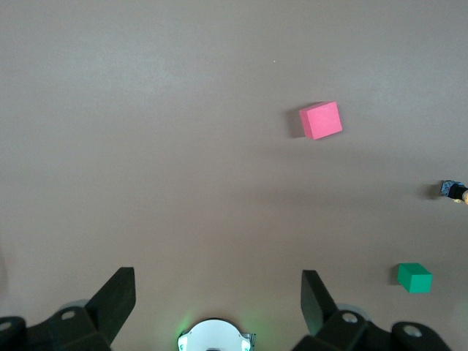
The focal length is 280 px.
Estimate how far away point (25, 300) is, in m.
0.703
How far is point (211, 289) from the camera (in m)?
0.708
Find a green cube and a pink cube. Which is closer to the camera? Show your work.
Green cube: at (414, 277), depth ~ 65.7 cm
Pink cube: at (320, 117), depth ~ 55.0 cm
Depths: 55.0 < 65.7
Closer: pink cube
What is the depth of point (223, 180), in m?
0.638
